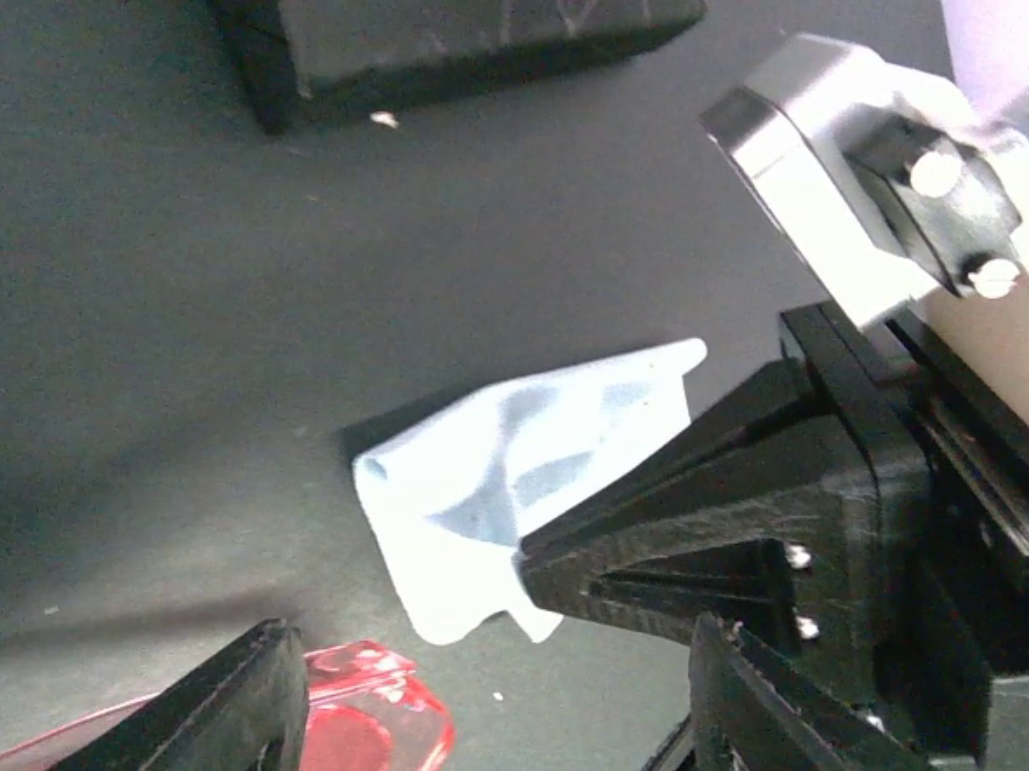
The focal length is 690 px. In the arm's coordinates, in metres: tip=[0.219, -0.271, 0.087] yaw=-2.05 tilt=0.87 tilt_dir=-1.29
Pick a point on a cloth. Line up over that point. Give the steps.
Cloth: at (451, 494)
Where the gripper would land: (277, 594)
Offset right in the picture ≈ 0.047 m
Offset up in the picture ≈ 0.022 m
Picture right, in the arm's axes = (cos(yaw), sin(yaw)) = (cos(-2.05), sin(-2.05)) = (-0.461, -0.887)
Picture up, in the arm's axes = (-sin(yaw), cos(yaw)) = (0.887, -0.461)
Move = offset right × picture right + offset up × picture up = 0.047 × (-0.461, -0.887) + 0.022 × (0.887, -0.461) = (-0.002, -0.052) m
New position = tip + move = (0.219, -0.271) + (-0.002, -0.052) = (0.217, -0.323) m
Distance to move = √((-0.002)² + (-0.052)²) = 0.052 m
Lined up already (within 0.02 m)? 0.052 ≥ 0.02, so no
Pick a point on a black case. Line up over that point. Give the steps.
Black case: at (318, 59)
Where the gripper would land: (277, 594)
Offset right in the picture ≈ -0.009 m, ignoring height (the point only appears right of the landing spot because of the viewpoint)
Offset up in the picture ≈ 0.110 m
Picture right, in the arm's axes = (cos(yaw), sin(yaw)) = (cos(-2.05), sin(-2.05)) = (-0.461, -0.887)
Picture up, in the arm's axes = (-sin(yaw), cos(yaw)) = (0.887, -0.461)
Move = offset right × picture right + offset up × picture up = -0.009 × (-0.461, -0.887) + 0.110 × (0.887, -0.461) = (0.102, -0.043) m
New position = tip + move = (0.219, -0.271) + (0.102, -0.043) = (0.321, -0.314) m
Distance to move = √(0.102² + (-0.043)²) = 0.111 m
Lined up already (within 0.02 m)? 0.111 ≥ 0.02, so no
